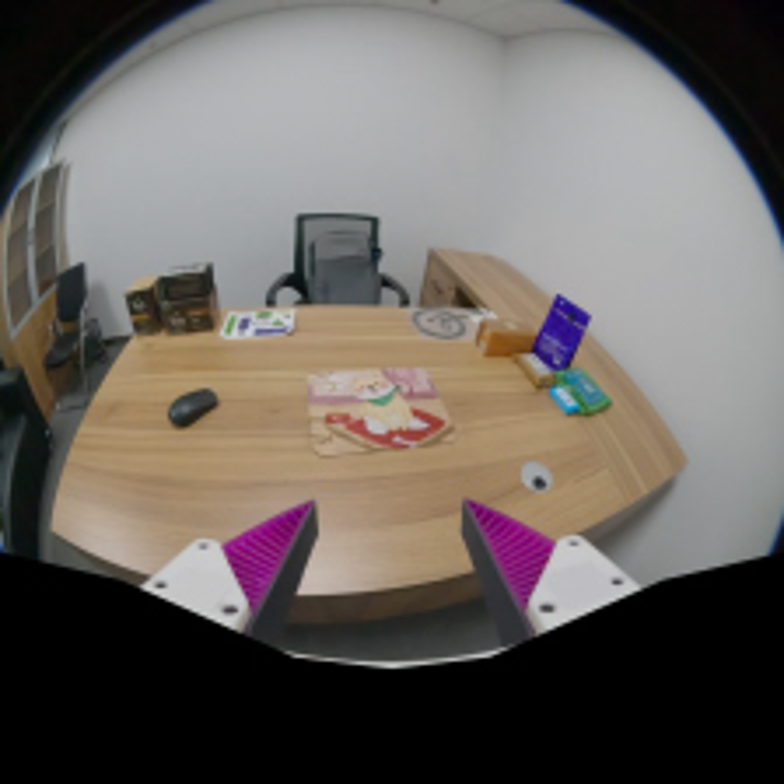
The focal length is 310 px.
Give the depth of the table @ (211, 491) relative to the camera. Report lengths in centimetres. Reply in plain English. From the viewpoint of this photo, the table @ (211, 491) is 38.5cm away.
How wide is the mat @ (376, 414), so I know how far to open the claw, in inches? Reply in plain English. In reality, the mat @ (376, 414) is 10.0in wide.
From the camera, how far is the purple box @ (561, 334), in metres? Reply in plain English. Seen from the camera, the purple box @ (561, 334) lies at a depth of 0.729m.
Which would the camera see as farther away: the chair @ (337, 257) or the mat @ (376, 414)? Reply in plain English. From the camera's viewpoint, the farther of the chair @ (337, 257) and the mat @ (376, 414) is the chair.
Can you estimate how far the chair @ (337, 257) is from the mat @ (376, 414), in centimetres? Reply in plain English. distance from the mat @ (376, 414) to the chair @ (337, 257) is roughly 100.7cm
